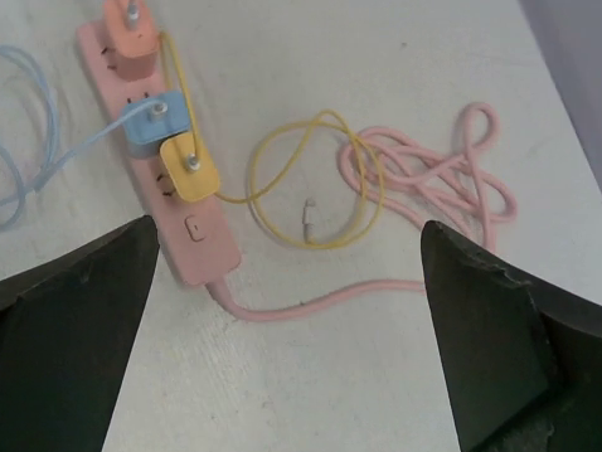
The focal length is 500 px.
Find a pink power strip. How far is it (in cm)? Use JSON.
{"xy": [198, 243], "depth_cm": 34.4}
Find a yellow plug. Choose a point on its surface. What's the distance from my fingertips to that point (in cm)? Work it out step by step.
Where the fingertips would meet: at (287, 231), depth ≈ 14.9 cm
Yellow plug: at (195, 174), depth ≈ 31.2 cm
Ahead = object depth - fingertip depth = 31.2 - 14.9 = 16.3 cm
Right of the fingertips ≈ -6.5 cm
Down from the fingertips ≈ -1.8 cm
Straight-line distance = √(ahead² + right² + down²) = √(16.3² + (-6.5)² + (-1.8)²) = 17.6 cm
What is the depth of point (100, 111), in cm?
36.5
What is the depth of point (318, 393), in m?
0.381
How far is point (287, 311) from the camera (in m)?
0.382
